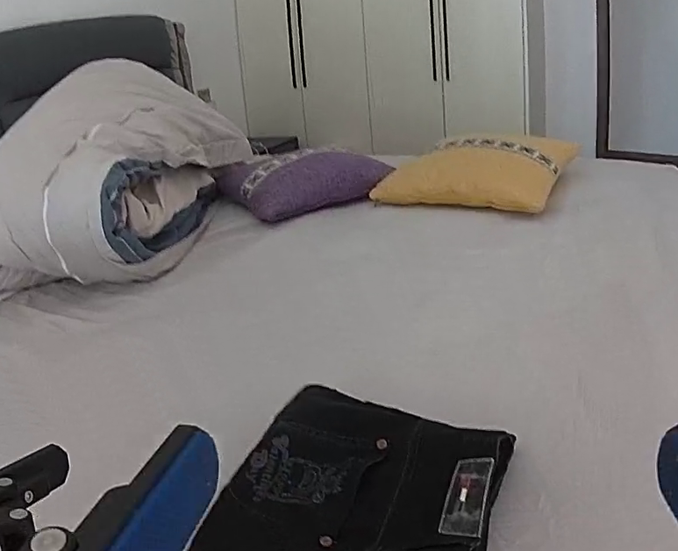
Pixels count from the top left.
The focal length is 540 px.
the point at (243, 182) / the point at (373, 17) distance (metres):
1.5
distance from camera to the point at (364, 26) (metres):
2.4
the point at (373, 17) minus the point at (243, 182) depth (metres):
1.0
the point at (545, 98) vs the point at (587, 280) farther:
point at (545, 98)
the point at (311, 456)-the point at (542, 10) closer to camera:
point at (311, 456)
the point at (364, 26) distance from the point at (587, 280) (metres):
2.1
